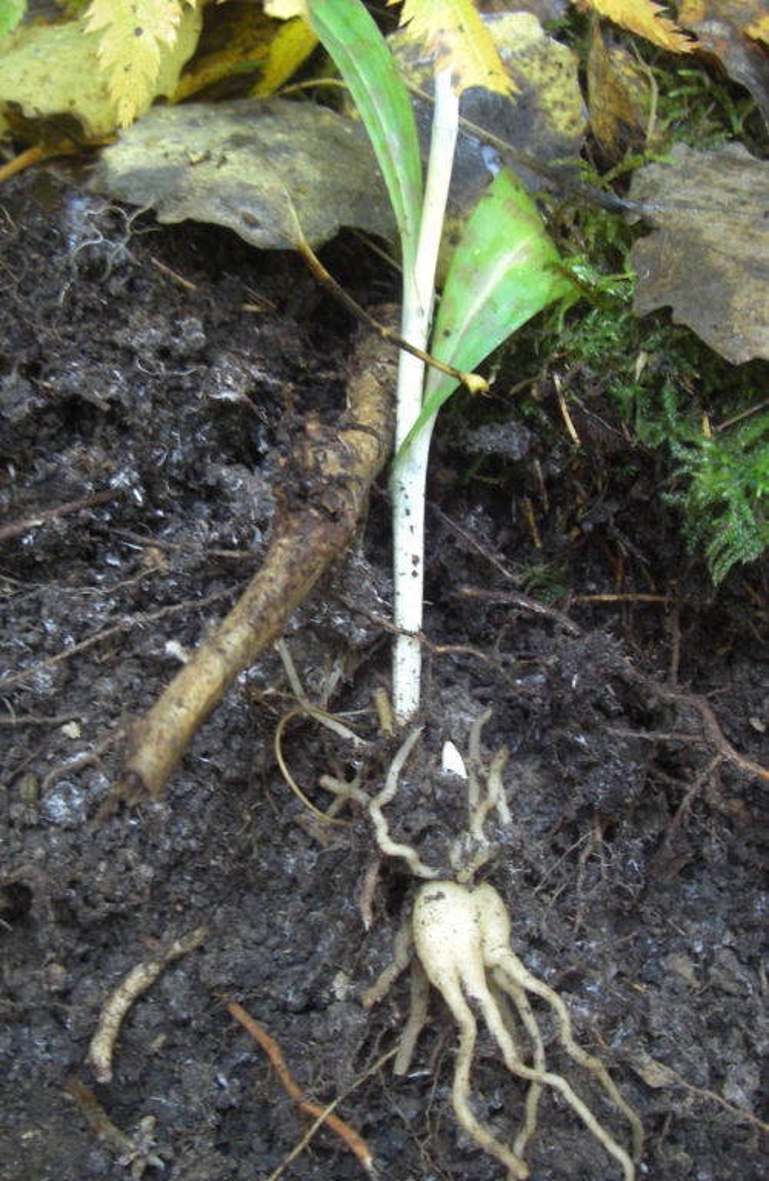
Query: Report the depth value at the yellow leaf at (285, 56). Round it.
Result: Estimated at 0.31 meters.
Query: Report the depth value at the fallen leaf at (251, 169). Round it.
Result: Estimated at 0.29 meters.
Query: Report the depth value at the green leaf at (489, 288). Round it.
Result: Estimated at 0.28 meters.
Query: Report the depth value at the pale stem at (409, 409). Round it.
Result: Estimated at 0.28 meters.
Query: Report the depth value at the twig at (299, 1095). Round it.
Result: Estimated at 0.26 meters.
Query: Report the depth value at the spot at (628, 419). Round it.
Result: Estimated at 0.29 meters.
